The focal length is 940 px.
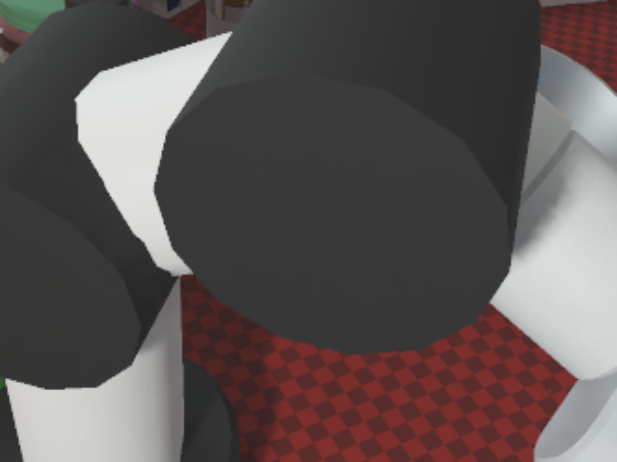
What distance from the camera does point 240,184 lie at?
23.3 cm

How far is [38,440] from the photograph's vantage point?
1.227 feet

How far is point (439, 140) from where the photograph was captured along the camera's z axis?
208 mm

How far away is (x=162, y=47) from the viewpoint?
12.57 inches

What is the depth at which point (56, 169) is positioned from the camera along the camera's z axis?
0.268 m

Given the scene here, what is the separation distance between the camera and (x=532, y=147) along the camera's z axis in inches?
12.24

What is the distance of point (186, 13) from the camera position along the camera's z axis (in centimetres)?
76.3

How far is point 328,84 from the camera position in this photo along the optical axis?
0.206 metres

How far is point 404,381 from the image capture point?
1.663ft
